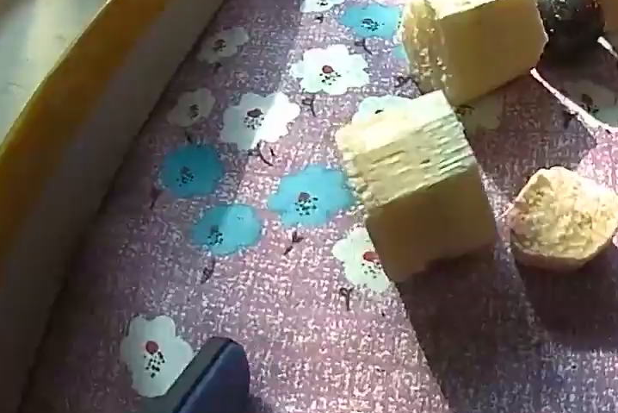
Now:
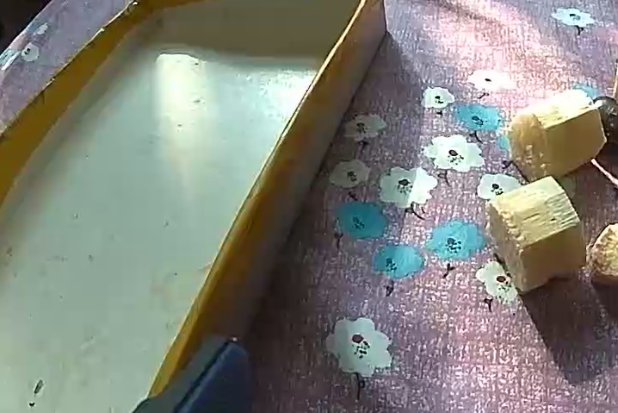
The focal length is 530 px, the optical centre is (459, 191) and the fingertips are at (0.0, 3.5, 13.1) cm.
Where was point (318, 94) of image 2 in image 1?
[132, 1]
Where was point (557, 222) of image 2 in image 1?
[432, 165]
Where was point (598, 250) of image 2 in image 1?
[518, 212]
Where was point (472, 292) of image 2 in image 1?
[323, 278]
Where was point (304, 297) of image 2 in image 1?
[104, 283]
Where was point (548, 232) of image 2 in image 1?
[415, 183]
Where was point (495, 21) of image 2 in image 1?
out of view
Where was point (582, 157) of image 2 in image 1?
[512, 65]
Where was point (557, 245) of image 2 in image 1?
[434, 204]
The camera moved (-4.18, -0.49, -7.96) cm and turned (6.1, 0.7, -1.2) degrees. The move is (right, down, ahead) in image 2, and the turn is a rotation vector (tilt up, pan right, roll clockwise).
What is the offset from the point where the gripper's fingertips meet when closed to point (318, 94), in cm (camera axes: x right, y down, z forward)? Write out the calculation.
In image 1: (132, 1)
Lens distortion: too large to triangulate
Depth by eye ≈ 21.7 cm
Right of the camera ≈ -6.0 cm
Down from the camera ≈ -4.1 cm
Offset = (right, down, depth) − fingertips = (-6.0, -4.1, 21.7) − (0.0, 3.5, 13.1) = (-6.0, -7.6, 8.6) cm
Would the fingertips close on that exact spot? no
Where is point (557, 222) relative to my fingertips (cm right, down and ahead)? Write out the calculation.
In image 1: (432, 165)
Lens distortion: small
With the camera's turn undone = (432, 165) rotated by (-6.1, -0.7, 1.2) degrees = (425, 221)
Shift in x = 425 − 557 = -132 px
Pixels from centre = 425 − 459 = -34 px
Depth = (focal length × move right − pixels from centre × move ahead) / shift = (530 × (-4.18) − (-34) × (-7.96)) / (-132) = (-2215.4 − 270.64) / (-132) = -2486.04 / (-132) = 18.8 cm
Right of the camera = (x − centre x) × depth / focal length = (557 − 459) × 18.8 / 530 = 3.5 cm
Down from the camera = (y − centre y) × depth / focal length = (222 − 191) × 18.8 / 530 = 1.1 cm
Offset = (right, down, depth) − fingertips = (3.5, 1.1, 18.8) − (0.0, 3.5, 13.1) = (3.5, -2.4, 5.7) cm
Would the fingertips close on that exact spot? no
